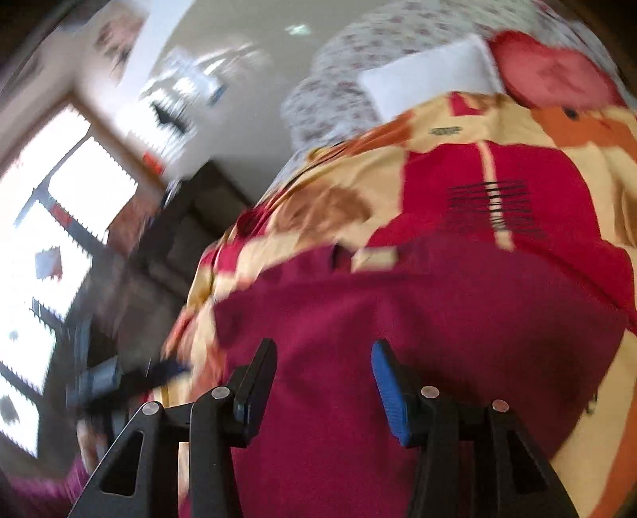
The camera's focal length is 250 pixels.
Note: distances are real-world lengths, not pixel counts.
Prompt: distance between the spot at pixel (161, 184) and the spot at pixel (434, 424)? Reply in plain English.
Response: 270 cm or so.

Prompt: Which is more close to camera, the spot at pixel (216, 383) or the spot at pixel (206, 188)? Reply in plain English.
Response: The spot at pixel (216, 383) is closest.

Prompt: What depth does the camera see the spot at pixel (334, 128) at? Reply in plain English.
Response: Somewhere near 75 cm.

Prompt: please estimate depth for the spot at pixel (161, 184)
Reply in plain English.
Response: Somewhere near 195 cm.

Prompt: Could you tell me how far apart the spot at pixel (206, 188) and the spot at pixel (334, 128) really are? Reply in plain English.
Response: It comes to 124 cm.

